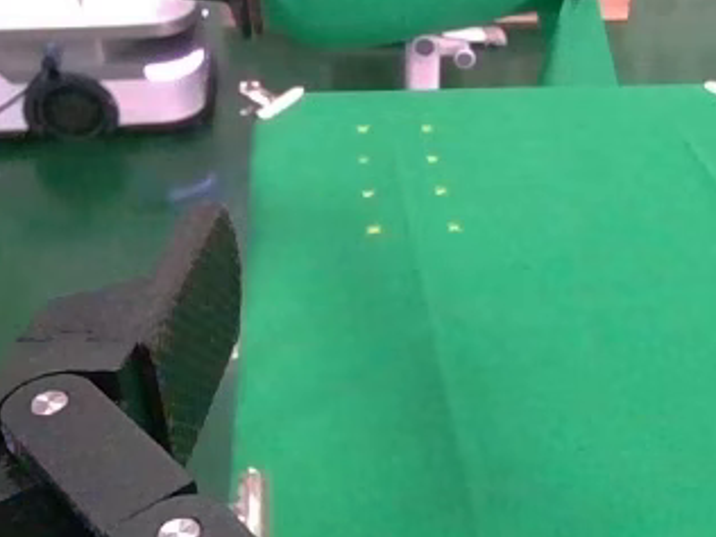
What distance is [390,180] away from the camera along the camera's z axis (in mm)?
923

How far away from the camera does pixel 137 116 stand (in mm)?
1969

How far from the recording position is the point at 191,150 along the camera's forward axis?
1926 millimetres

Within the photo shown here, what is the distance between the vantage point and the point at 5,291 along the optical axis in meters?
1.644

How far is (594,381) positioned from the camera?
27.70 inches

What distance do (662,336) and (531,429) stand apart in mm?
136

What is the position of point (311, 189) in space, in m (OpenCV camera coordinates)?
(-0.041, -0.074, 0.926)

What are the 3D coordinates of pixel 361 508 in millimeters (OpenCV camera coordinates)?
(4, 150, 643)

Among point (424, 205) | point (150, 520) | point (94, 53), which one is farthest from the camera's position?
point (94, 53)

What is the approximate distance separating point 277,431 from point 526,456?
6.70 inches

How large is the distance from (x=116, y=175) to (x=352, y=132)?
38.36 inches

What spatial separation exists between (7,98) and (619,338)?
152.3 cm

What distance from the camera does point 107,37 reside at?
1.863 meters

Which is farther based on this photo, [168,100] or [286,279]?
[168,100]

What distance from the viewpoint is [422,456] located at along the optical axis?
669 millimetres

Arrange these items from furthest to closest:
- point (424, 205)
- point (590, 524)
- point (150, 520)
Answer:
point (424, 205), point (590, 524), point (150, 520)

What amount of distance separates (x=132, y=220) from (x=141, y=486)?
170.8cm

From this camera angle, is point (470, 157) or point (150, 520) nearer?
point (150, 520)

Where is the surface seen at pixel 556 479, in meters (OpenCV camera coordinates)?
(0.129, 0.136, 0.643)

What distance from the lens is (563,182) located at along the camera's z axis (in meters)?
0.900

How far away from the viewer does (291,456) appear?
0.681 m

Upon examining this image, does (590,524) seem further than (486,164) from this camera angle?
No

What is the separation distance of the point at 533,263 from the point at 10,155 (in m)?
1.406
